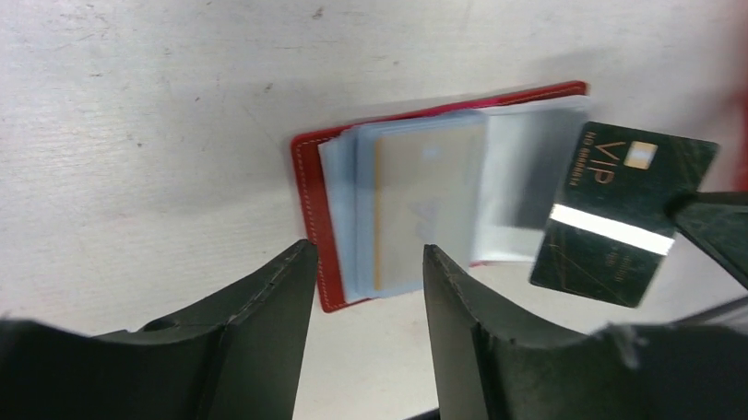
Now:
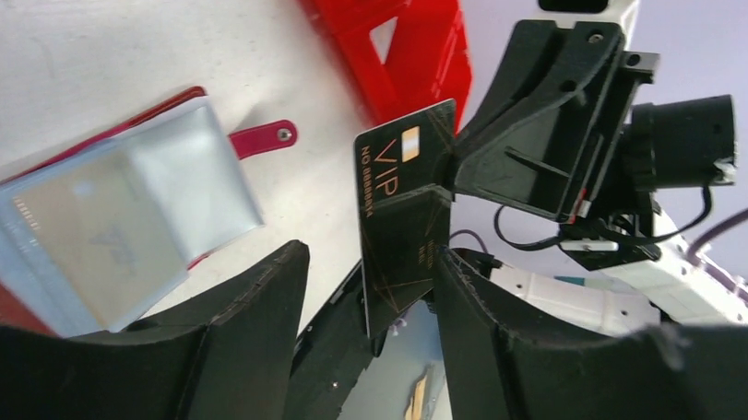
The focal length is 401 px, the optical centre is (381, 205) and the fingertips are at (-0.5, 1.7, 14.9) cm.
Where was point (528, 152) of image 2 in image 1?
out of view
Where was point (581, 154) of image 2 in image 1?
out of view
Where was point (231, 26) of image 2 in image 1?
[658, 19]
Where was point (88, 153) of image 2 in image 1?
[452, 119]
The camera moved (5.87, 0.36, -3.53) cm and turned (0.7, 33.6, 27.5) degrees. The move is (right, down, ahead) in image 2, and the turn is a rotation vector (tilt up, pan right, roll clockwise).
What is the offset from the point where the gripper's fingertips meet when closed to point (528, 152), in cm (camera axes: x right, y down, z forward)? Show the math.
In image 1: out of view, so can't triangulate
Depth ≈ 19.4 cm
Right of the camera = (x − centre x) × depth ÷ focal length = (528 − 381) × 19.4 ÷ 401 = 7.1 cm
Down from the camera = (y − centre y) × depth ÷ focal length = (152 − 205) × 19.4 ÷ 401 = -2.6 cm
From the fingertips = (right, down, depth) − fingertips = (7.1, -2.6, 19.4) − (-0.5, 1.7, 14.9) = (7.6, -4.3, 4.5) cm
If I closed now, would that point be between the fingertips? no
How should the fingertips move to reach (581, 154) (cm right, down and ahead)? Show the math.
In image 1: out of view, so can't triangulate
Depth ≈ 20.2 cm
Right of the camera = (x − centre x) × depth ÷ focal length = (581 − 381) × 20.2 ÷ 401 = 10.1 cm
Down from the camera = (y − centre y) × depth ÷ focal length = (154 − 205) × 20.2 ÷ 401 = -2.6 cm
From the fingertips = (right, down, depth) − fingertips = (10.1, -2.6, 20.2) − (-0.5, 1.7, 14.9) = (10.6, -4.3, 5.3) cm
If I closed now, would that point be between the fingertips? no
